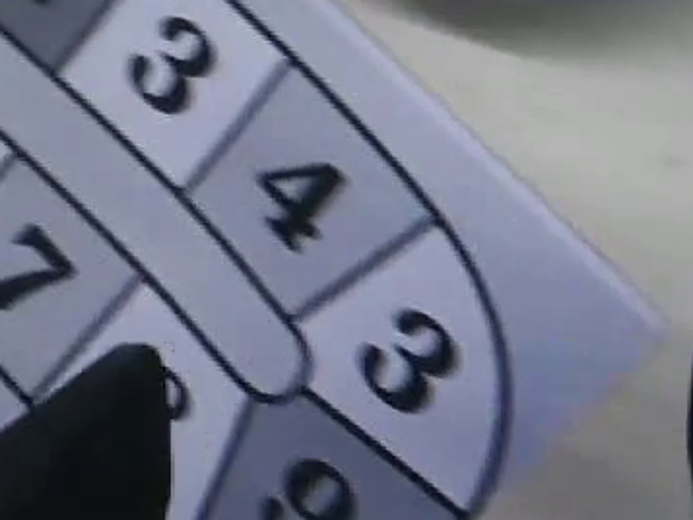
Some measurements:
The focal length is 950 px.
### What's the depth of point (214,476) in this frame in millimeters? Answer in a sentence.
The camera is 241 millimetres from point (214,476).

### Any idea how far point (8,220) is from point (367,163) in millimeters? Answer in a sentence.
It's about 97 millimetres.

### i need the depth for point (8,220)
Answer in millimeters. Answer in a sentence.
I'd estimate 253 millimetres.

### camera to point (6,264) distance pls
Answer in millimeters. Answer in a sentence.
It's roughly 254 millimetres from the lens.

